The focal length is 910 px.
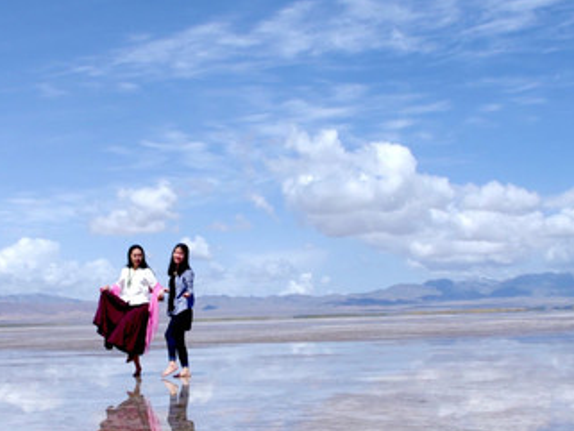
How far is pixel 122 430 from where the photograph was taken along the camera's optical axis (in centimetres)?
1081

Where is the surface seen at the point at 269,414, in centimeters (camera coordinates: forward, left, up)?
(1209, 24, -267)

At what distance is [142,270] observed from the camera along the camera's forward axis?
1823 cm

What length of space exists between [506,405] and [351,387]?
11.2 ft

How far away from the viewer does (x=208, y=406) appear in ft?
42.9

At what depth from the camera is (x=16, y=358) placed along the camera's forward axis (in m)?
25.6

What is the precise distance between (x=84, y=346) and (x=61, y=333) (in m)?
18.8

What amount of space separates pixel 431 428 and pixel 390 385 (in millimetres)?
4955

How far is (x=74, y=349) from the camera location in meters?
30.1

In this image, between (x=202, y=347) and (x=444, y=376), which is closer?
(x=444, y=376)

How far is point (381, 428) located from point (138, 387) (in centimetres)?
680

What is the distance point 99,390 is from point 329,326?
1485 inches

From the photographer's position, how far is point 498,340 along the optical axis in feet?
97.0

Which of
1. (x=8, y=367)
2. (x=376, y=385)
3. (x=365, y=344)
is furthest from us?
(x=365, y=344)

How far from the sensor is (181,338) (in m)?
17.5

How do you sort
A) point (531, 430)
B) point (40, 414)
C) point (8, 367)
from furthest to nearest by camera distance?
point (8, 367) > point (40, 414) > point (531, 430)

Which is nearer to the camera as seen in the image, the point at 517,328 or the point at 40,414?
the point at 40,414

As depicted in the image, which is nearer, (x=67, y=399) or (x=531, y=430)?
(x=531, y=430)

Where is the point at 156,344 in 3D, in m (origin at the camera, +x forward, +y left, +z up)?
(34.27, 4.99, -4.94)

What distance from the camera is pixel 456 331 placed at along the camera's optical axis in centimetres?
3840

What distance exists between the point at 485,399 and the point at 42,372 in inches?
423

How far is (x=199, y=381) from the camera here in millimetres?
17054

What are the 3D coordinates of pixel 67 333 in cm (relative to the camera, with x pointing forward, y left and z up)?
(5015, 1237, -667)
